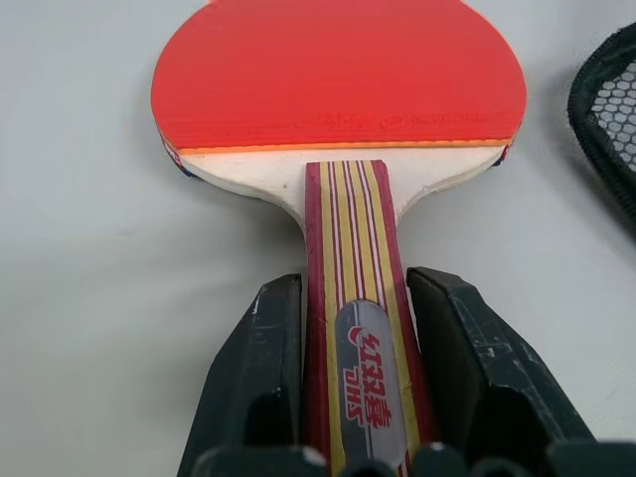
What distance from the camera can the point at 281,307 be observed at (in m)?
0.07

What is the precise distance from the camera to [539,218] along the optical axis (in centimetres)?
12.2

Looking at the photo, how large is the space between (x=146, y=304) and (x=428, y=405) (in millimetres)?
76

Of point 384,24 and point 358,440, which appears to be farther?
point 384,24

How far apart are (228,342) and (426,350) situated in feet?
0.13

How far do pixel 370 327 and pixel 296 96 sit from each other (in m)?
0.08

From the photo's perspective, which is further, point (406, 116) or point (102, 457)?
point (406, 116)

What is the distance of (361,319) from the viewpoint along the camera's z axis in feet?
0.27

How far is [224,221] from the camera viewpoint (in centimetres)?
12.5

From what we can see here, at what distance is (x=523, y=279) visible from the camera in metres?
0.11

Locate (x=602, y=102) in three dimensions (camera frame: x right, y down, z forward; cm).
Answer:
(9.6, -4.7, 13.1)

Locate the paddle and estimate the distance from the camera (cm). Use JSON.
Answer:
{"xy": [338, 89], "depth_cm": 12.4}

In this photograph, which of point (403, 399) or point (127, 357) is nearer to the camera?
point (403, 399)

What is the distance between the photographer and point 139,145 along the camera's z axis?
142 mm

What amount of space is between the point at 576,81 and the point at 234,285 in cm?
13.4

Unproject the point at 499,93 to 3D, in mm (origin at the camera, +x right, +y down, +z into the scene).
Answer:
(57, -47, 124)

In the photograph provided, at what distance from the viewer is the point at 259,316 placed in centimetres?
7.2

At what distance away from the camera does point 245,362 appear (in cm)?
6.1
